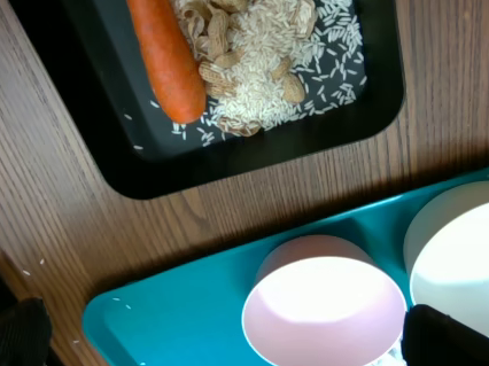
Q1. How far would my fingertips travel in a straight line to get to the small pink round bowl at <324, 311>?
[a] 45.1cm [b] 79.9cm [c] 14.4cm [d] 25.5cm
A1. d

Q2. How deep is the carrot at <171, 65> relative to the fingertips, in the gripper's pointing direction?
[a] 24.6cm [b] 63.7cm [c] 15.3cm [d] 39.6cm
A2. c

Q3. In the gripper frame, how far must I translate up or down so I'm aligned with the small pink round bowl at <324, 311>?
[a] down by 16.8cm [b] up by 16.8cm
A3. a

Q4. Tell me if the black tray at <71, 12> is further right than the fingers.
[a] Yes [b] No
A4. b

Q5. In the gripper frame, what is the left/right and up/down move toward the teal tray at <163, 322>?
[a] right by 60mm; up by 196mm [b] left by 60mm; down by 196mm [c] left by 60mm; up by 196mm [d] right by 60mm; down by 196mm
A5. b

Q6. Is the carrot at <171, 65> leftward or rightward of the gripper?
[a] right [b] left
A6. b

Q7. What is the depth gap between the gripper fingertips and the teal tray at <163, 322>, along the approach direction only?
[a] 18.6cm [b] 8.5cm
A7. a

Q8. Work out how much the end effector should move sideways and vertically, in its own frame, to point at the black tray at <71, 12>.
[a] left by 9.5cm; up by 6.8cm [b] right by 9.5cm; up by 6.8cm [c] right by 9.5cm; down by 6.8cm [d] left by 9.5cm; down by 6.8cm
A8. a

